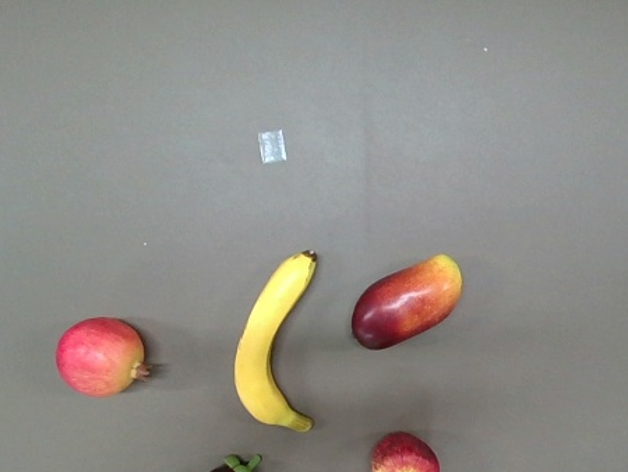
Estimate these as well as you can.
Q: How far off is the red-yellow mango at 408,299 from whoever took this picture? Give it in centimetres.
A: I'd estimate 50.9 cm.
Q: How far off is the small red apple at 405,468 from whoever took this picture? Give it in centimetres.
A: I'd estimate 53.4 cm.
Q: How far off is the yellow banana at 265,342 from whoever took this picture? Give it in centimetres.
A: I'd estimate 54.3 cm.
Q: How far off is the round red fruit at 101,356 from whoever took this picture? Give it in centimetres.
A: I'd estimate 50.6 cm.
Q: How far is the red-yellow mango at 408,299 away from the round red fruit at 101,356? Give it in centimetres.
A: I get 29.3 cm.
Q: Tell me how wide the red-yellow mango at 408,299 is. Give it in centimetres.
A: Just about 6.3 cm.
